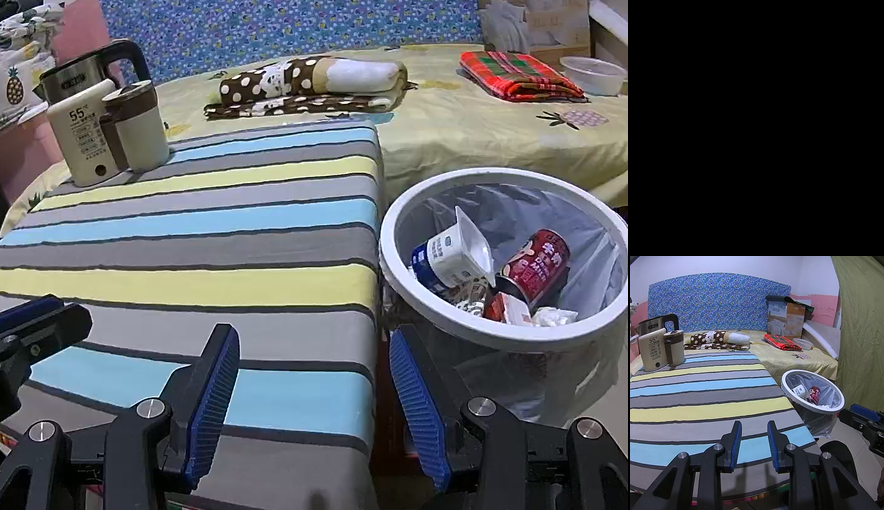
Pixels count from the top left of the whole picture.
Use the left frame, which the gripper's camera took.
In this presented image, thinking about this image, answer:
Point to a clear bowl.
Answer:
(593,75)

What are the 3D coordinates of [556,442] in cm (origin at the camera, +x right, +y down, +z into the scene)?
(5.4, 4.3, 6.5)

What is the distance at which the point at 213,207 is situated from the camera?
42.8cm

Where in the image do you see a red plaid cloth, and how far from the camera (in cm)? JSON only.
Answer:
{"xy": [519, 75], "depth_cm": 81.1}

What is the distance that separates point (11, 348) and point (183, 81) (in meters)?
1.623

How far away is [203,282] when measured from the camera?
1.064ft

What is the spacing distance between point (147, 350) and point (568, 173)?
0.765 metres

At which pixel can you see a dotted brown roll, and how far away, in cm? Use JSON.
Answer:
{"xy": [315, 77], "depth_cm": 85.2}

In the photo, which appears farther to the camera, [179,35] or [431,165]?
[179,35]

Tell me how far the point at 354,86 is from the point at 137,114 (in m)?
0.516

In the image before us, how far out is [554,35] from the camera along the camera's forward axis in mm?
943

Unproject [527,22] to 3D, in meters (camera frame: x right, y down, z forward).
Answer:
(0.701, -0.749, 0.925)

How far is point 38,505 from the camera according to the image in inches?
1.70

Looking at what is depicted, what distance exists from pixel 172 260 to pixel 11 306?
0.719 ft

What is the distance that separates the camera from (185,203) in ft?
1.474

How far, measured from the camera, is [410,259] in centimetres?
36.1

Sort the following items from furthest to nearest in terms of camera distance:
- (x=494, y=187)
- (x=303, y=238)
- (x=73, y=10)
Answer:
(x=73, y=10) > (x=494, y=187) > (x=303, y=238)

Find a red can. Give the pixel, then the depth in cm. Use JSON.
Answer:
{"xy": [538, 263], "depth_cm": 31.8}

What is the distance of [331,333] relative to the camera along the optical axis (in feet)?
0.851

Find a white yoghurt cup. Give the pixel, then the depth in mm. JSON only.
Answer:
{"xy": [451, 255], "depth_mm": 311}

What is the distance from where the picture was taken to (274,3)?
132.2 cm

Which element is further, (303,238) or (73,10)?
(73,10)
